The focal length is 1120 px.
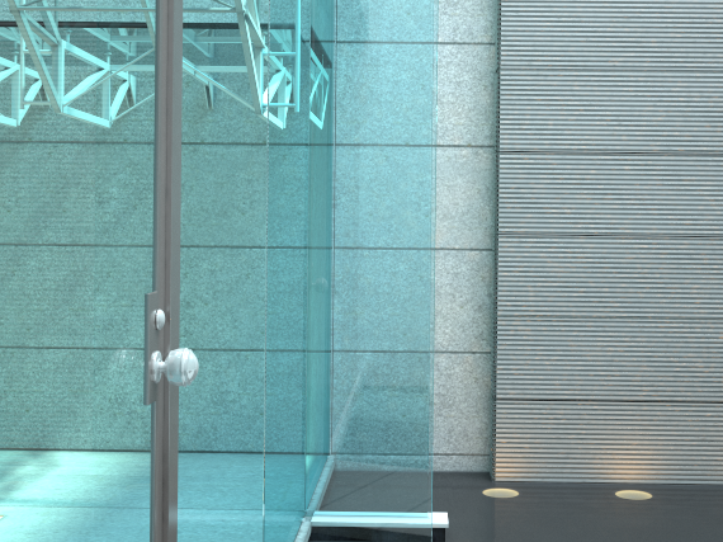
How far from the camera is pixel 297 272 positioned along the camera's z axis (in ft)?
8.30

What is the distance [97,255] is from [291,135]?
1334 mm

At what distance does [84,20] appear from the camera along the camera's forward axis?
1.16 meters

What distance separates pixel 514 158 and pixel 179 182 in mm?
2767

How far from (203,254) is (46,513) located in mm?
769

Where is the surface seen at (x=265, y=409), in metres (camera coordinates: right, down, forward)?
(-0.21, 0.31, 2.54)

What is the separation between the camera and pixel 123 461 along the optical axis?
135 cm

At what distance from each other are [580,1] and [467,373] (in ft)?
4.89

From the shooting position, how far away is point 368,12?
2.50 metres

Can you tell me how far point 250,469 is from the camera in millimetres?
2347

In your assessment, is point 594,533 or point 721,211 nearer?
point 594,533

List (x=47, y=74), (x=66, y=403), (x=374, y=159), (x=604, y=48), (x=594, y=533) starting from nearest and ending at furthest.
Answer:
(x=47, y=74), (x=66, y=403), (x=374, y=159), (x=594, y=533), (x=604, y=48)

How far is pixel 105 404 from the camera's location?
1268 millimetres

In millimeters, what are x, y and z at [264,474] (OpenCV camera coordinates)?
(-217, 455, 2551)

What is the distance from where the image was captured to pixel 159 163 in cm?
149

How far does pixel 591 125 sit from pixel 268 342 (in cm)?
208

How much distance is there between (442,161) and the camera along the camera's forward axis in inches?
173

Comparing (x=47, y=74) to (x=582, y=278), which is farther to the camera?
(x=582, y=278)

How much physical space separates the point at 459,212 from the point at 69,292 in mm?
3338

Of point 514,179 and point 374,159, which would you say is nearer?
point 374,159

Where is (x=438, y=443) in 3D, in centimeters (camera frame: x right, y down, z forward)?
(30, 68, 443)

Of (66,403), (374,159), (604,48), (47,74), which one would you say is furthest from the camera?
(604,48)

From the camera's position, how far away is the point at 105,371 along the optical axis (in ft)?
4.15
